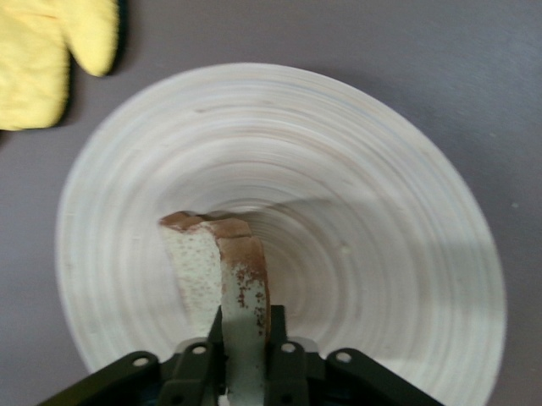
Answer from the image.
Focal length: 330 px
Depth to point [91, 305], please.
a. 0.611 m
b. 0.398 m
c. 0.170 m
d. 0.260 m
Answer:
d.
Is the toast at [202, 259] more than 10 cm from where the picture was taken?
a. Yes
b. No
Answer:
a.
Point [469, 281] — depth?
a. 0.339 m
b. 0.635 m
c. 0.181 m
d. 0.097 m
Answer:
c.
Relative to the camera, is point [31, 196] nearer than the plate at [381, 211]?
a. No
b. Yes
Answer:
a.
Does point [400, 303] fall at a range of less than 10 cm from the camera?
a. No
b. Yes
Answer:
a.
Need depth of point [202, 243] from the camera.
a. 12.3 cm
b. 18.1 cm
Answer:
b.
